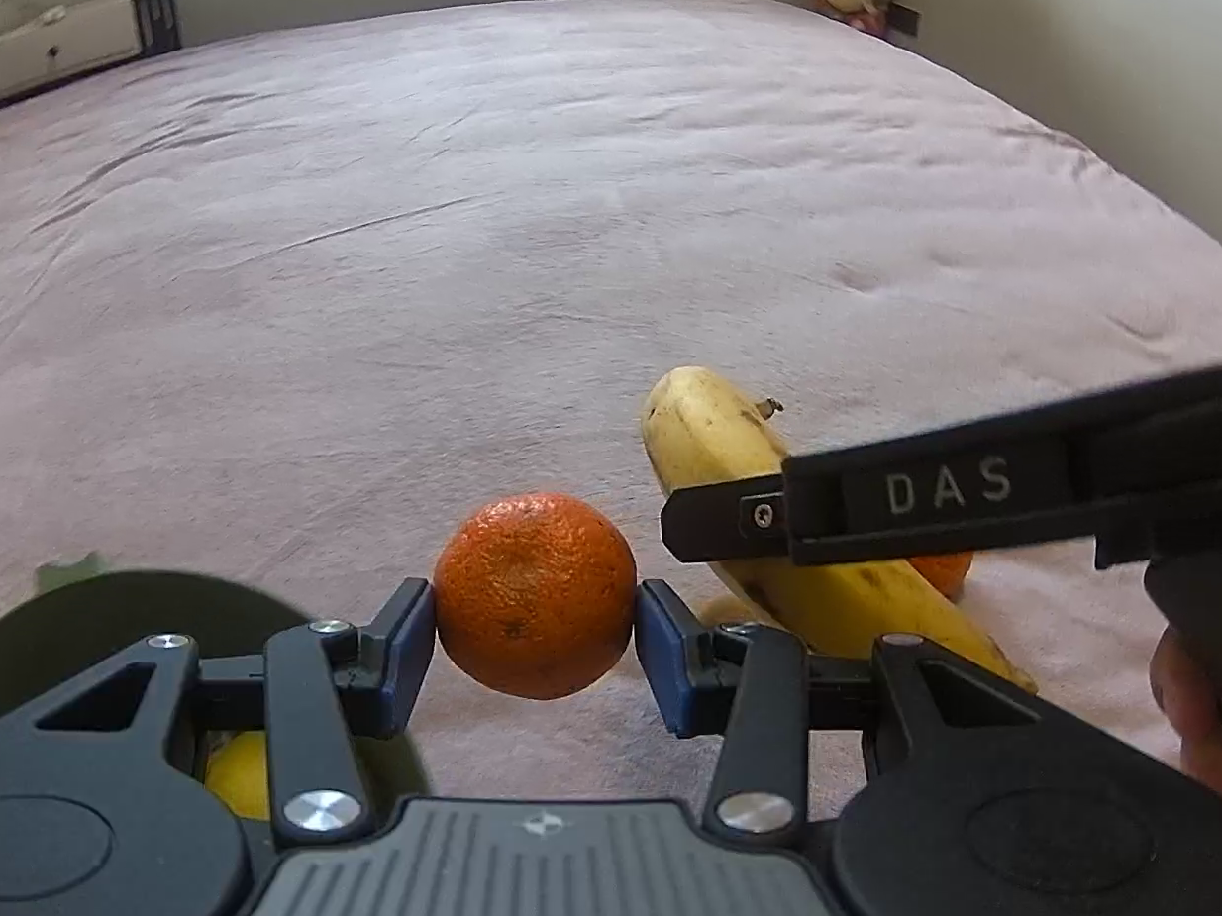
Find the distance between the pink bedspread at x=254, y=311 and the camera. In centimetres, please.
I'd estimate 50.7 centimetres.
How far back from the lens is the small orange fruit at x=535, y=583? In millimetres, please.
It's 146 millimetres away.
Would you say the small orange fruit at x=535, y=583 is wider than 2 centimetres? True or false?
True.
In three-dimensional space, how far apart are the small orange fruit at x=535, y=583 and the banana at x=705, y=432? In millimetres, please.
Just about 71 millimetres.
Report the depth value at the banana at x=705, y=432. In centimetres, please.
Depth: 19.2 centimetres.
